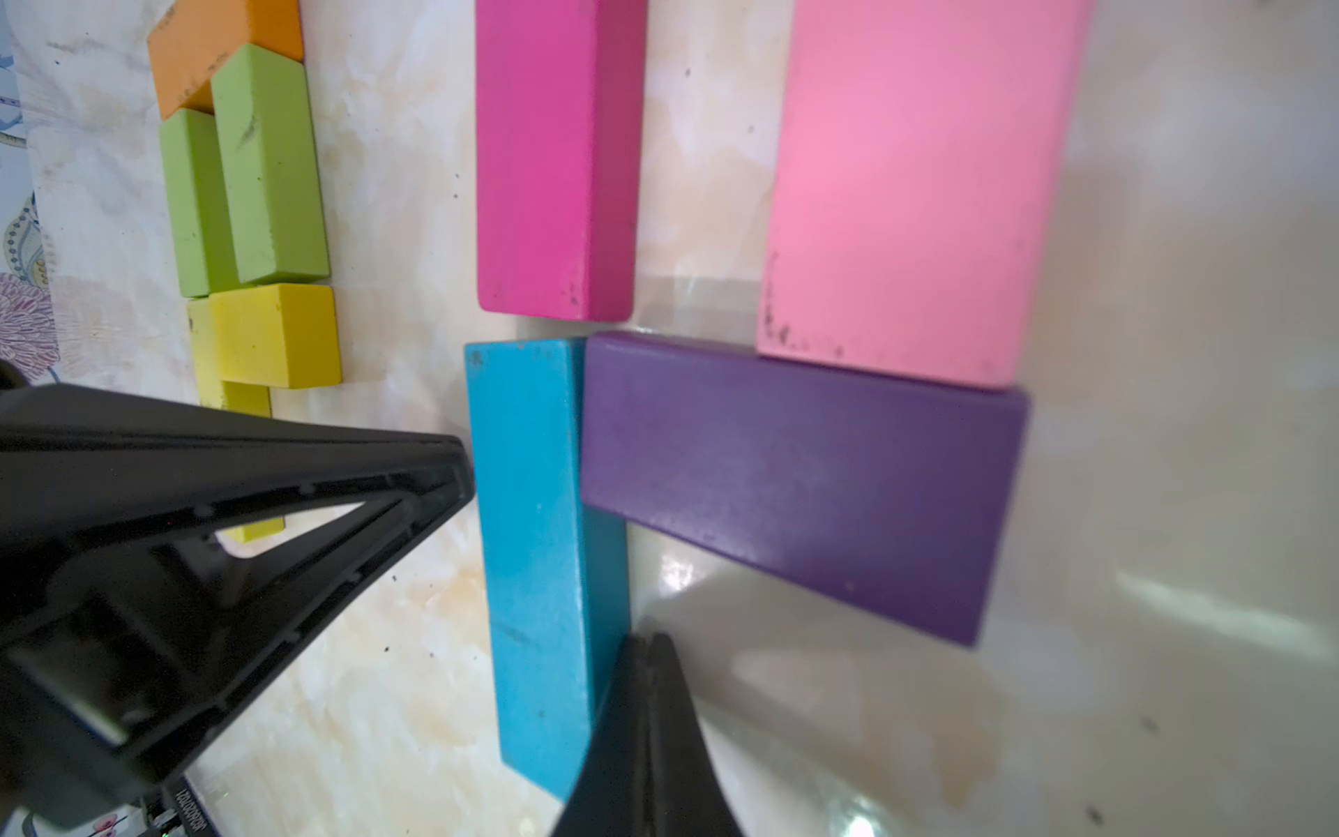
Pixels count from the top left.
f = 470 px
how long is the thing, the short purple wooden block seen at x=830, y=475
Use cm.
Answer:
The physical length of the short purple wooden block seen at x=830, y=475 comes to roughly 5.9 cm.
